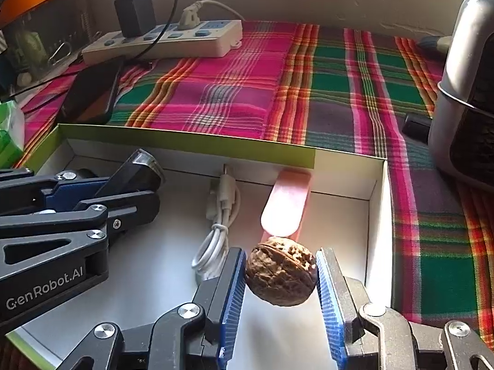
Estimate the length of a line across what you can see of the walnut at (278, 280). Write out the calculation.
Real size ≈ 2.7 cm
Edges: (271, 303), (292, 240)
Size in the image = √((292 − 271)² + (303 − 240)²) = 66 px
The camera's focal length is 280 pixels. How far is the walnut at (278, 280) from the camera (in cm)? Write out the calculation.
Depth = focal length × real size / size in the image = 280 × 2.7 / 66 = 11.5 cm
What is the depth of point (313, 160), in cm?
15.0
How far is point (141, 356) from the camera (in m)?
0.063
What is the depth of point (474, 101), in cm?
12.7
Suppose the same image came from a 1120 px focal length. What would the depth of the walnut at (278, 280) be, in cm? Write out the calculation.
Depth = focal length × real size / size in the image = 1120 × 2.7 / 66 = 45.8 cm
